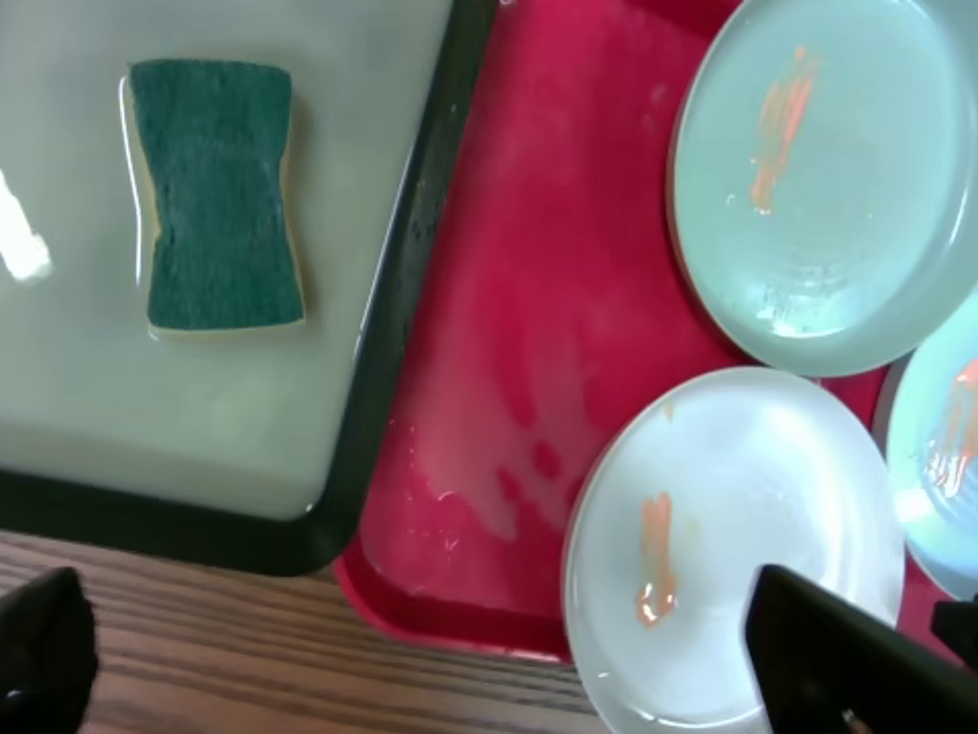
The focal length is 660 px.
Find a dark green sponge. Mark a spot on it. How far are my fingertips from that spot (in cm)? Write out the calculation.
Where the fingertips would meet: at (414, 603), depth ≈ 9.5 cm
Dark green sponge: at (212, 105), depth ≈ 21.9 cm
Ahead = object depth − fingertip depth = 21.9 − 9.5 = 12.4 cm
Right of the fingertips ≈ -6.8 cm
Down from the fingertips ≈ -12.2 cm
Distance = √(ahead² + right² + down²) = √(12.4² + (-6.8)² + (-12.2)²) = 18.7 cm
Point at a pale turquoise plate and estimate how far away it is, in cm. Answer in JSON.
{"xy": [852, 151], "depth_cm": 31.3}
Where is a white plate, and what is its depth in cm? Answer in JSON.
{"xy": [748, 445], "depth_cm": 31.4}
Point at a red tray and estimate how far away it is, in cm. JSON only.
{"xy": [563, 325], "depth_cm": 29.2}
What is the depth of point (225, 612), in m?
0.27
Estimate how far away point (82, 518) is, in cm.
23.3
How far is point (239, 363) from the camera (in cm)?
25.9
